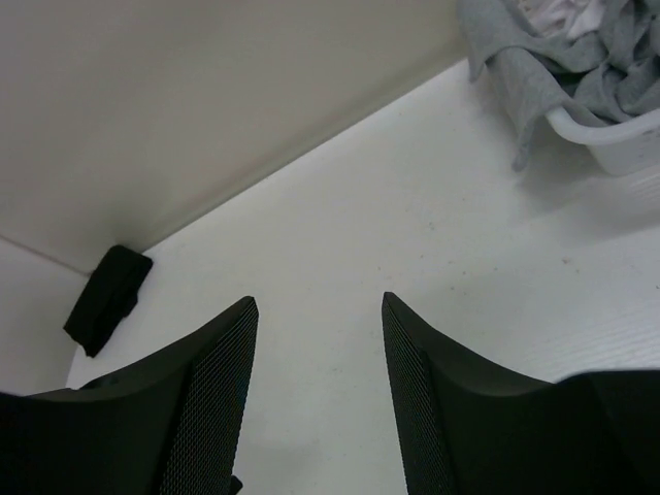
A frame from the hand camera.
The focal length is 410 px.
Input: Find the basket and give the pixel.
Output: (620, 133)
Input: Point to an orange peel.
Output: Orange peel not found
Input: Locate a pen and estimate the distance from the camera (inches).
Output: Not in the image
